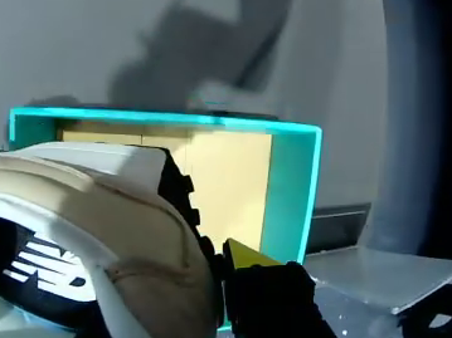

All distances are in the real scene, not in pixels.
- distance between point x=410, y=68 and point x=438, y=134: 594 mm
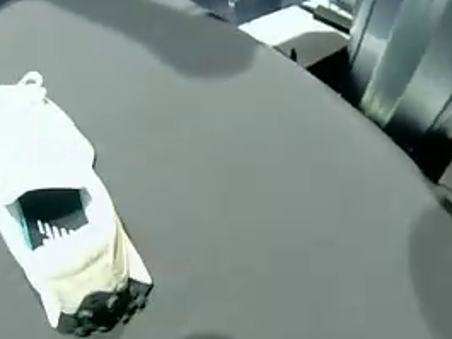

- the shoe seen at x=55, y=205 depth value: 267 mm
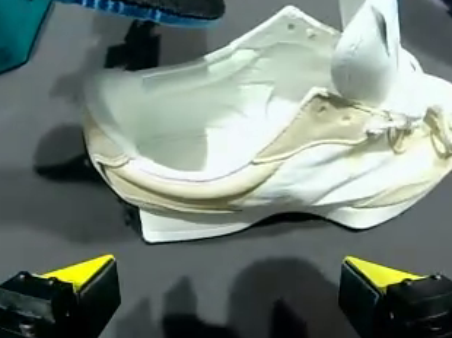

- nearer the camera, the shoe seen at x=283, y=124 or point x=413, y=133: The shoe seen at x=283, y=124
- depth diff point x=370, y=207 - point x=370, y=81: 73 mm
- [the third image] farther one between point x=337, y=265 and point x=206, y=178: Point x=337, y=265
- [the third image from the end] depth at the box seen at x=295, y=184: 372 mm
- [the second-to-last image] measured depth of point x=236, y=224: 334 mm
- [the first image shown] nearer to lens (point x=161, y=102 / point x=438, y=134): Point x=161, y=102
